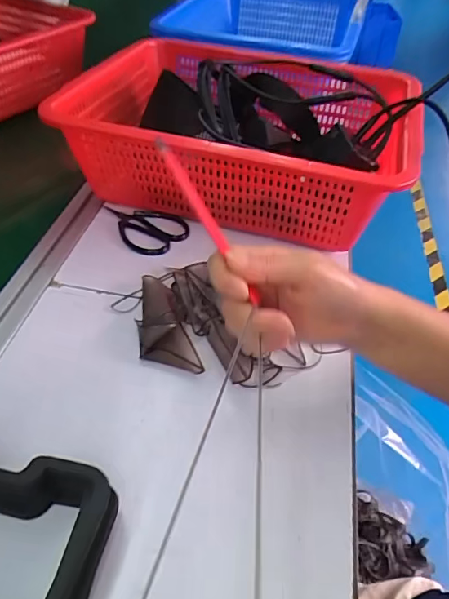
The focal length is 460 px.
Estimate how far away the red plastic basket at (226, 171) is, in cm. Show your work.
Opposite edges: (38, 113), (421, 166)
True size ≈ 46.8 cm
Apparent size = √((421 - 38)² + (166 - 113)²) = 387 px
Depth = focal length × true size / apparent size = 460 × 46.8 / 387 = 55.6 cm
